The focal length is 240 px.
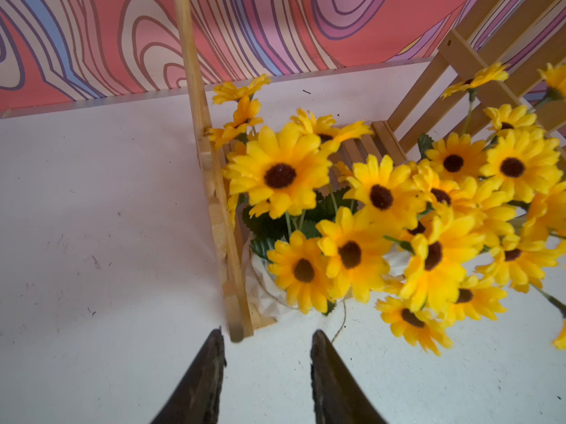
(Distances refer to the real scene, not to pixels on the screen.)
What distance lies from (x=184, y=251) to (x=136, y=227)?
0.202 ft

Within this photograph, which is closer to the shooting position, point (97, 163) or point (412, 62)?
point (97, 163)

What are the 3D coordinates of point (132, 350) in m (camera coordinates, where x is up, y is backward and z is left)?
(-0.120, -0.210, 0.139)

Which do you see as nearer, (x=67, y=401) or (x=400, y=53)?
(x=67, y=401)

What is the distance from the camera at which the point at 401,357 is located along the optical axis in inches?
10.30

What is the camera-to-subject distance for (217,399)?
8.4 centimetres

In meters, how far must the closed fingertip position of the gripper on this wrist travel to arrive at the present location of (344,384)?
0.04

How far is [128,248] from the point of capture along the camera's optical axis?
24.5 centimetres

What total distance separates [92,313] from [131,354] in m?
0.05

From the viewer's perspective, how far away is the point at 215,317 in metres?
0.24

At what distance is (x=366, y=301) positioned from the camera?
0.11 m

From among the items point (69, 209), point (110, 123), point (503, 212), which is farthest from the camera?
point (110, 123)

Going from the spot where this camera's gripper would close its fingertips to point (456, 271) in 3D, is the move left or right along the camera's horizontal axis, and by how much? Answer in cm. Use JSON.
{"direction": "right", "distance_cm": 8.0}

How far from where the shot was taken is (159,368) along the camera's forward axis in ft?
0.69

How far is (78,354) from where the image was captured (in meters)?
0.20

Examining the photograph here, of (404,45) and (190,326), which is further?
(404,45)

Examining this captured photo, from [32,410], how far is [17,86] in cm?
35.0

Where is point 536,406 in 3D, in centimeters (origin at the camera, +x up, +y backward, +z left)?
(-19.2, -27.3, -26.4)

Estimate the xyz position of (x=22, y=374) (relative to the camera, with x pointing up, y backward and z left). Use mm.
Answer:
(-129, -186, 221)

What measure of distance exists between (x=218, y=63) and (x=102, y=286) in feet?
1.12

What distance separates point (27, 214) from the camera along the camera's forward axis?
9.26 inches

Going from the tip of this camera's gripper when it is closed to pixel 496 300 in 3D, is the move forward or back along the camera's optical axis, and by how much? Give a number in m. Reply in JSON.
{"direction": "forward", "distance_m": 0.045}

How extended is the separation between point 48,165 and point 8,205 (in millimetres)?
55

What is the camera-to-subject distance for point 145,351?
21.2 cm

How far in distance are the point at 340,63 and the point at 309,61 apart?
0.07 meters

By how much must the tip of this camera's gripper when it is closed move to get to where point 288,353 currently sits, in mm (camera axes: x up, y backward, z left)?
(-83, -143, -12)

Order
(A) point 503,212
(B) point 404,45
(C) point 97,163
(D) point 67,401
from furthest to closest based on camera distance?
(B) point 404,45
(C) point 97,163
(D) point 67,401
(A) point 503,212
